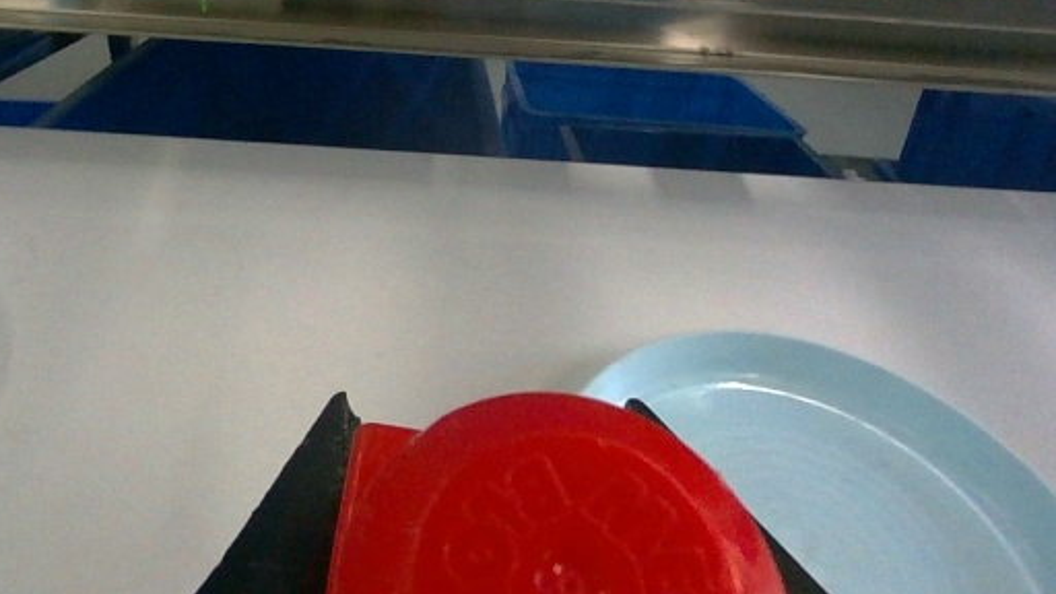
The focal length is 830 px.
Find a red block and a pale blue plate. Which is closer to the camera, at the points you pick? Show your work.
Red block: pixel (551, 568), depth ≈ 6.2 cm
Pale blue plate: pixel (902, 487), depth ≈ 31.0 cm
Depths: 6.2 < 31.0
Answer: red block
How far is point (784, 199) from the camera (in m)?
0.475
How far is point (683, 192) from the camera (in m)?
0.474
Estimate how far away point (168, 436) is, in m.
0.315
